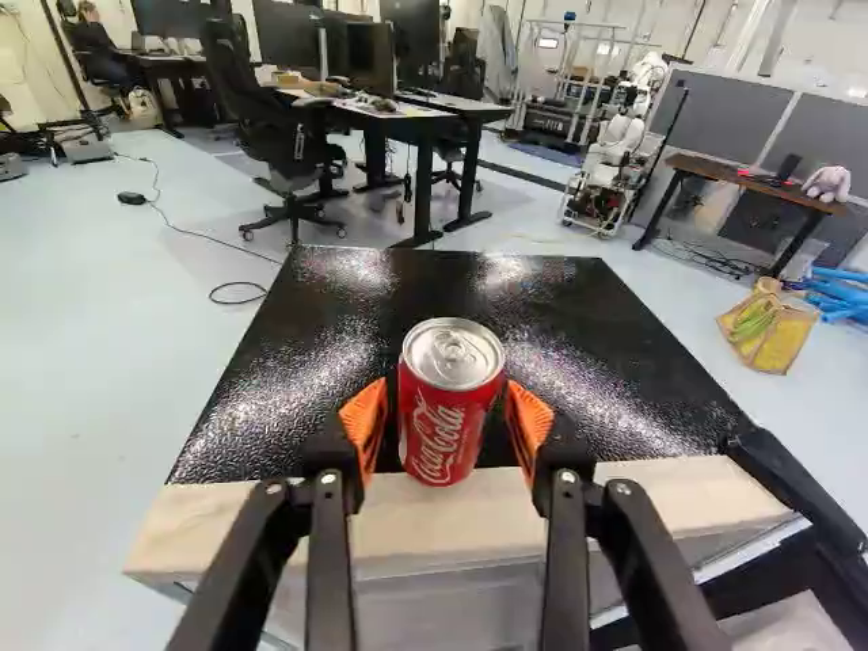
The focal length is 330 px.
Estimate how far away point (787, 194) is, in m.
1.970
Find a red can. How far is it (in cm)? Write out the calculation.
Position in the image: (450, 423)
Edges: (398, 402), (494, 402)
Apparent size = 494 - 398 = 96 px
Real size ≈ 5.2 cm
Distance = focal length · real size / apparent size = 330 · 5.2 / 96 = 17.9 cm
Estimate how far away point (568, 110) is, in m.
4.489
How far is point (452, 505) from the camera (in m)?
0.210
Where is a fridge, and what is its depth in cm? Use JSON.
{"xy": [583, 388], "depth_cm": 30.2}
